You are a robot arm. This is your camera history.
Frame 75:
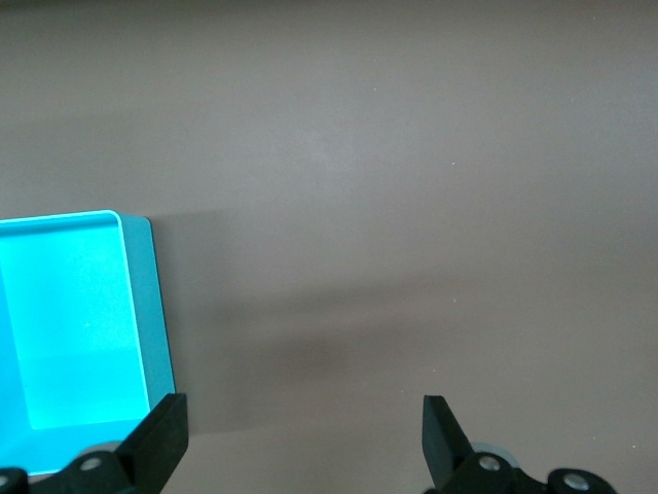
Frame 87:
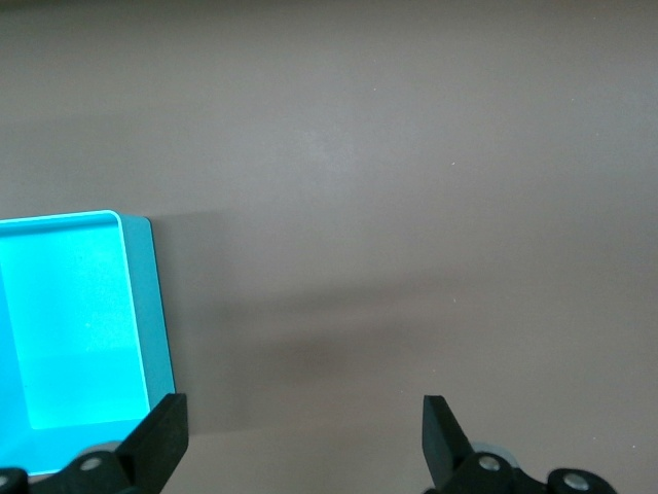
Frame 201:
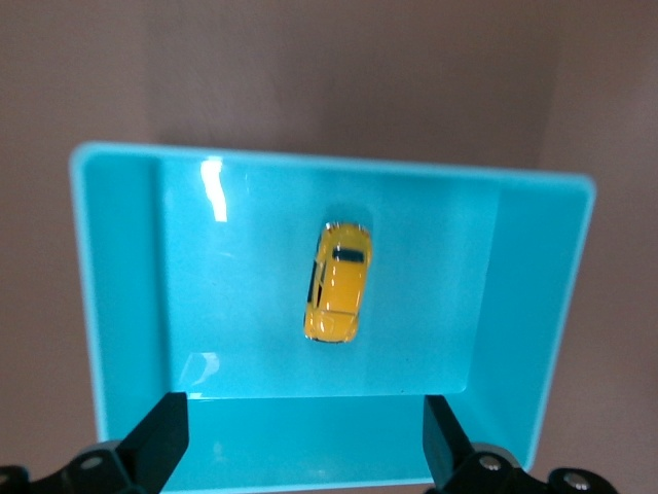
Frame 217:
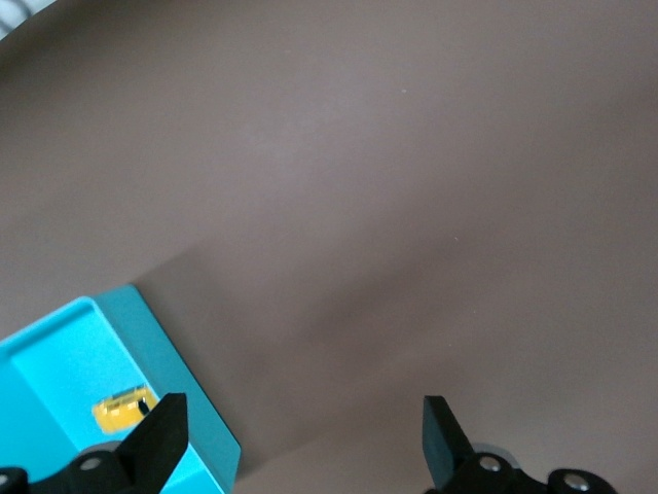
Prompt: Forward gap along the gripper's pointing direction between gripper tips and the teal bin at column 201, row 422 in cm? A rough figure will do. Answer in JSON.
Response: {"result_cm": 31}

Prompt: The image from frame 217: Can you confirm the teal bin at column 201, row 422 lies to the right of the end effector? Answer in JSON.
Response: {"result": false}

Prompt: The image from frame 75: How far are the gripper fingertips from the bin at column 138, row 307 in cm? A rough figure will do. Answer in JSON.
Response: {"result_cm": 36}

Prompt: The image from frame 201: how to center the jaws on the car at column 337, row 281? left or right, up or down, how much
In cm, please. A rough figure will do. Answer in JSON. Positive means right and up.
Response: {"right_cm": 1, "up_cm": 3}

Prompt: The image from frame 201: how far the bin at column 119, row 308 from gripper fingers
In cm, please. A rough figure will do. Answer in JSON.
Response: {"result_cm": 15}

